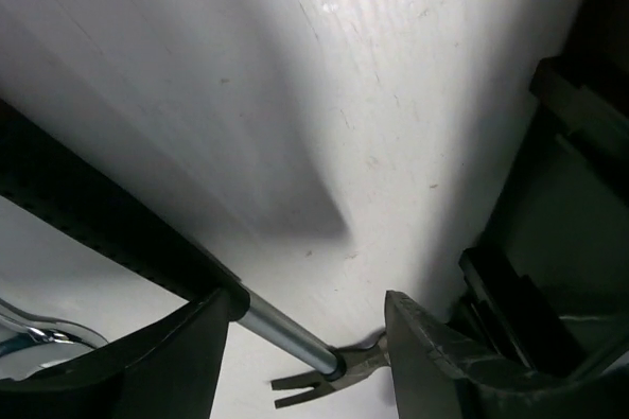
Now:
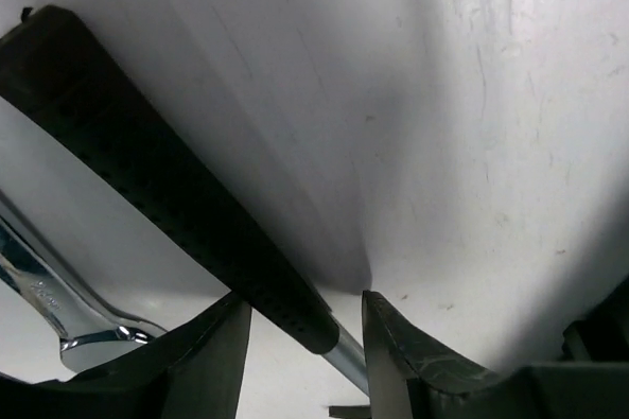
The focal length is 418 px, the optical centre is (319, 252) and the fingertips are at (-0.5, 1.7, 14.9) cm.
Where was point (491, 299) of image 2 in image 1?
[388, 242]
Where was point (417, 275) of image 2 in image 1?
[313, 228]
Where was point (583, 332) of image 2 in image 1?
[475, 261]
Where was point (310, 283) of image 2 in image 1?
[212, 256]
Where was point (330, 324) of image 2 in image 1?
[240, 291]
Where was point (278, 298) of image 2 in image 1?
[184, 275]
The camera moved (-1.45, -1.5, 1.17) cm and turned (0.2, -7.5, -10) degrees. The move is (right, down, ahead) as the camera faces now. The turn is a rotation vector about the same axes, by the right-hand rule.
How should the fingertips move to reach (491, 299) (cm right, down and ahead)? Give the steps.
Match in image 1: (388, 242)
Lens distortion: small
Without the rotation = (388, 242) rotated by (-0.2, 7.5, 10) degrees = (446, 261)
Parallax in x = 446 - 491 = -45 px
Pixels from centre = 446 - 319 = 127 px
Depth = (focal length * move right - pixels from centre * move ahead) / parallax = (418 * (-1.45) - 127 * 1.17) / (-45) = (-606.1 - 148.59) / (-45) = -754.69 / (-45) = 16.8 cm
Right of the camera = (x - centre x) * depth / focal length = (491 - 319) * 16.8 / 418 = 6.9 cm
Down from the camera = (y - centre y) * depth / focal length = (299 - 252) * 16.8 / 418 = 1.9 cm
From the fingertips = (right, down, depth) - fingertips = (6.9, 1.9, 16.8) - (-0.5, 1.7, 14.9) = (7.4, 0.2, 1.9) cm
Between the fingers? no
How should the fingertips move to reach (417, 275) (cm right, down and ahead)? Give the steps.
Match in image 1: (313, 228)
Lens distortion: small
Without the rotation = (313, 228) rotated by (-0.2, 7.5, 10) degrees = (372, 233)
Parallax in x = 372 - 417 = -45 px
Pixels from centre = 372 - 319 = 53 px
Depth = (focal length * move right - pixels from centre * move ahead) / parallax = (418 * (-1.45) - 53 * 1.17) / (-45) = (-606.1 - 62.01) / (-45) = -668.11 / (-45) = 14.8 cm
Right of the camera = (x - centre x) * depth / focal length = (417 - 319) * 14.8 / 418 = 3.5 cm
Down from the camera = (y - centre y) * depth / focal length = (275 - 252) * 14.8 / 418 = 0.8 cm
From the fingertips = (right, down, depth) - fingertips = (3.5, 0.8, 14.8) - (-0.5, 1.7, 14.9) = (4.0, -0.9, -0.1) cm
Between the fingers? maybe
